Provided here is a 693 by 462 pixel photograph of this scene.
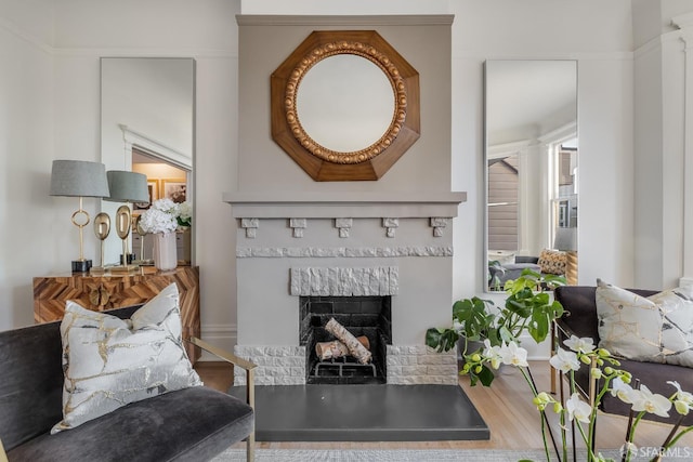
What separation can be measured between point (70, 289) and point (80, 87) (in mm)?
1713

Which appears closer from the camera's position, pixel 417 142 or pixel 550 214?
pixel 417 142

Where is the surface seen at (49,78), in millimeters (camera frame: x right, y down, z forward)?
(-2428, -1247, 2924)

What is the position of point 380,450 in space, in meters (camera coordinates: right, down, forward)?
(0.18, 1.16, 1.89)

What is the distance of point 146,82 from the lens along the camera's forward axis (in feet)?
9.71

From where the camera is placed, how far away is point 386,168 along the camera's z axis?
8.35ft

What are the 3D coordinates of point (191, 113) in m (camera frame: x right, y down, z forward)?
(-1.29, -0.98, 2.96)

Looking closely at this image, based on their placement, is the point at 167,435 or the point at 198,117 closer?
the point at 167,435

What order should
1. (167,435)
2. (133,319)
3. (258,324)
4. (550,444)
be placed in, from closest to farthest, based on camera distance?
(167,435) → (133,319) → (550,444) → (258,324)

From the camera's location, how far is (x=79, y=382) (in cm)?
139

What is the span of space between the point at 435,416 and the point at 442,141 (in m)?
1.79

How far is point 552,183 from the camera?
301cm

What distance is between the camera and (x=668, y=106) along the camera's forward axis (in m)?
2.68

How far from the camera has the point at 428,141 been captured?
2.56 m

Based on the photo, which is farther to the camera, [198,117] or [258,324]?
[198,117]

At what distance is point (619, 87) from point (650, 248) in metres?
1.35

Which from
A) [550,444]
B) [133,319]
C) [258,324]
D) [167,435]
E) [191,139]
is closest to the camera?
[167,435]

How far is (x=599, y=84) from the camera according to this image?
299 centimetres

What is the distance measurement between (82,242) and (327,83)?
231 centimetres

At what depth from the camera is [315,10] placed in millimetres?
2535

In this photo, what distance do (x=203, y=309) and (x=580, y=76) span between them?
12.2ft

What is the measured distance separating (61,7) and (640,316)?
15.3 feet

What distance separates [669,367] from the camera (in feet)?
5.91
